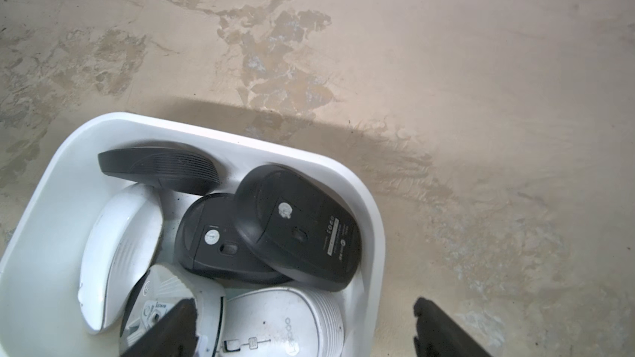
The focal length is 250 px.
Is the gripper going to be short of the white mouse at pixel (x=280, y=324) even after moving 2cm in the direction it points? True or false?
true
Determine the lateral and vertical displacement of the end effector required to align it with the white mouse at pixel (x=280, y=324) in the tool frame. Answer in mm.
left 17mm, down 71mm
